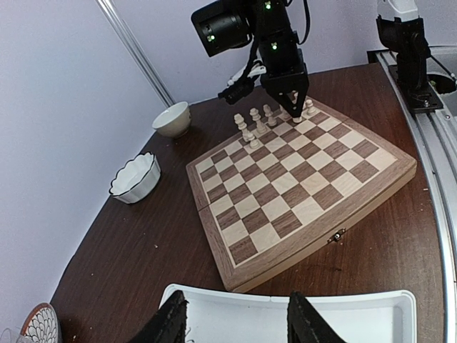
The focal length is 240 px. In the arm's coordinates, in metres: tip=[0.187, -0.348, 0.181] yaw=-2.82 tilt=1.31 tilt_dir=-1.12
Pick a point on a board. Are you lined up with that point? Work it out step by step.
Board: pixel (275, 201)
Going straight down, the gripper lands: below the image
Error right in the image ~ -0.008 m
Error up in the image ~ 0.181 m
Image right, in the arm's axes = (cos(yaw), sin(yaw)) = (cos(-2.82), sin(-2.82)) = (-0.949, -0.316)
Image up, in the arm's axes = (-sin(yaw), cos(yaw)) = (0.316, -0.949)
Move = error right * image right + error up * image up = -0.008 * (-0.949, -0.316) + 0.181 * (0.316, -0.949) = (0.065, -0.169) m
New position = tip + move = (0.187, -0.348) + (0.065, -0.169) = (0.252, -0.517) m
Length of the move = sqrt(0.065**2 + (-0.169)**2) = 0.181 m
Lined up (within 0.02 m)? 0.181 >= 0.02, so no
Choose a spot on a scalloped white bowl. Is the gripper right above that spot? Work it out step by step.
Scalloped white bowl: pixel (140, 182)
Going straight down, the gripper lands: below the image
Error right in the image ~ -0.276 m
Error up in the image ~ 0.317 m
Image right, in the arm's axes = (cos(yaw), sin(yaw)) = (cos(-2.82), sin(-2.82)) = (-0.949, -0.316)
Image up, in the arm's axes = (-sin(yaw), cos(yaw)) = (0.316, -0.949)
Move = error right * image right + error up * image up = -0.276 * (-0.949, -0.316) + 0.317 * (0.316, -0.949) = (0.362, -0.214) m
New position = tip + move = (0.187, -0.348) + (0.362, -0.214) = (0.549, -0.562) m
Length of the move = sqrt(0.362**2 + (-0.214)**2) = 0.421 m
Lined up (within 0.02 m)? 0.421 >= 0.02, so no
